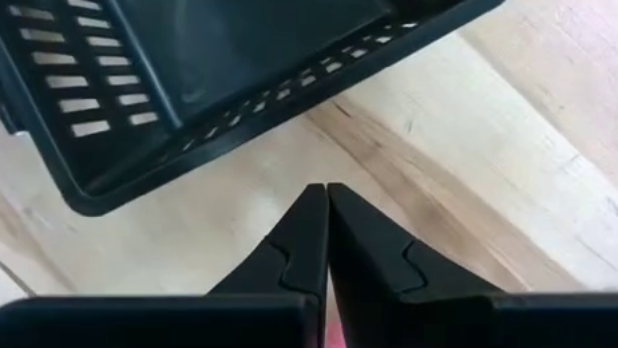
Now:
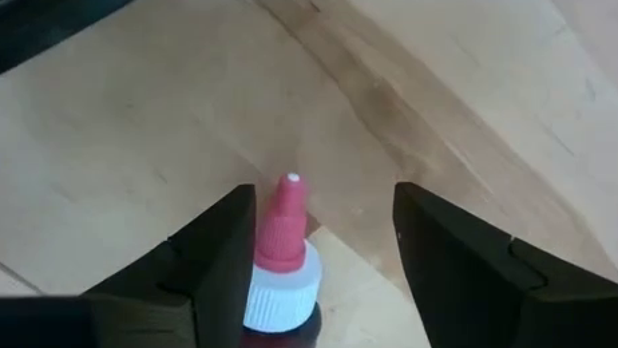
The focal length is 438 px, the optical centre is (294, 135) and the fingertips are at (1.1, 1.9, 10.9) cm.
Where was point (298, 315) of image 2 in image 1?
out of view
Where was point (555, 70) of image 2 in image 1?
[578, 190]
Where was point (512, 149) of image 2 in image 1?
[550, 256]
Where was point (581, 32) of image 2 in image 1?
[593, 159]
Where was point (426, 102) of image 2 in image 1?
[472, 217]
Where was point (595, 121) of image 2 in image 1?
out of view
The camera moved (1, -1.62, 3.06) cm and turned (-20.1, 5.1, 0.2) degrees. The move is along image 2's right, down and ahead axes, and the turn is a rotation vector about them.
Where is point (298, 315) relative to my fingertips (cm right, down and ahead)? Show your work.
In image 1: out of view, so can't triangulate
Depth ~ 12.3 cm
Right of the camera = (x - centre x) * depth / focal length = (298 - 294) * 12.3 / 438 = 0.1 cm
Down from the camera = (y - centre y) * depth / focal length = (315 - 135) * 12.3 / 438 = 5.1 cm
From the fingertips = (right, down, depth) - fingertips = (0.1, 5.1, 12.3) - (1.1, 1.9, 10.9) = (-1.0, 3.2, 1.4) cm
Is that point where the fingertips would close? no
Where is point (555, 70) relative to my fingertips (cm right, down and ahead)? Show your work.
In image 1: (578, 190)
Lens distortion: small
Corrected for the turn = (578, 190) rotated by (20.1, -5.1, -0.2) degrees = (530, 34)
Parallax in y = 34 - 70 = -36 px
Pixels from centre = 34 - 135 = -101 px
Depth = (focal length * move down - pixels from centre * move ahead) / parallax = (438 * (-1.62) - (-101) * 3.06) / (-36) = (-709.56 - (-309.06)) / (-36) = -400.5 / (-36) = 11.1 cm
Right of the camera = (x - centre x) * depth / focal length = (555 - 294) * 11.1 / 438 = 6.6 cm
Down from the camera = (y - centre y) * depth / focal length = (70 - 135) * 11.1 / 438 = -1.6 cm
From the fingertips = (right, down, depth) - fingertips = (6.6, -1.6, 11.1) - (1.1, 1.9, 10.9) = (5.5, -3.5, 0.2) cm
Is that point where the fingertips would close? no
